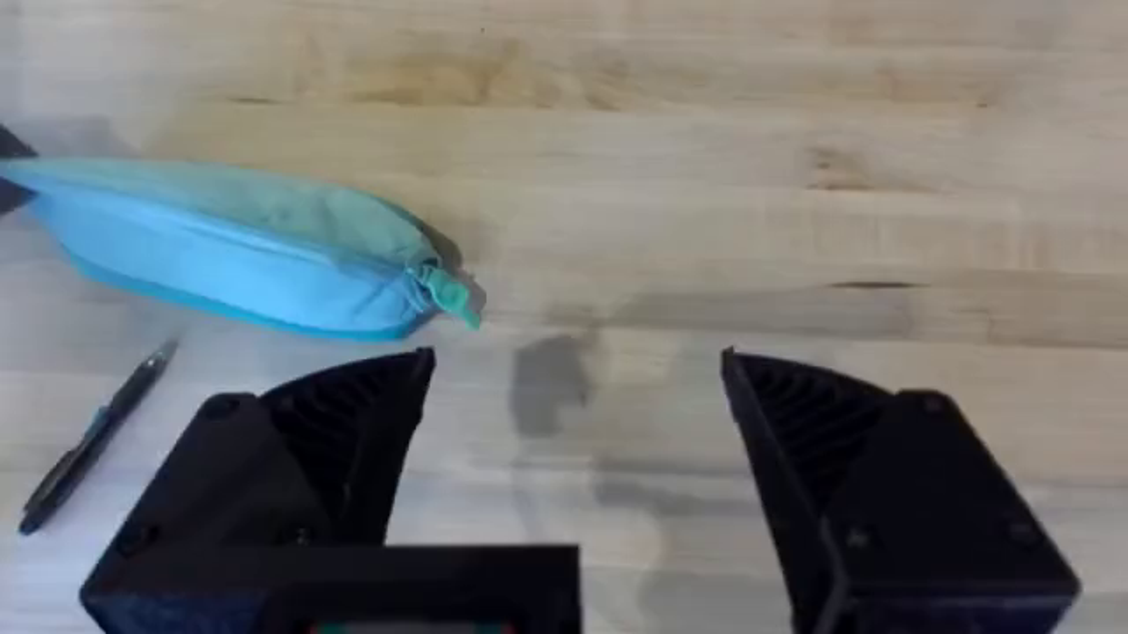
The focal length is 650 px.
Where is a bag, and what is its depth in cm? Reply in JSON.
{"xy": [231, 249], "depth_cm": 32.0}
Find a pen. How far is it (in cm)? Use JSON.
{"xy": [94, 437], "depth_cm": 39.7}
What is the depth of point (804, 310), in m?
0.393
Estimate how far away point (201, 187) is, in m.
0.334
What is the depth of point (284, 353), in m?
0.403
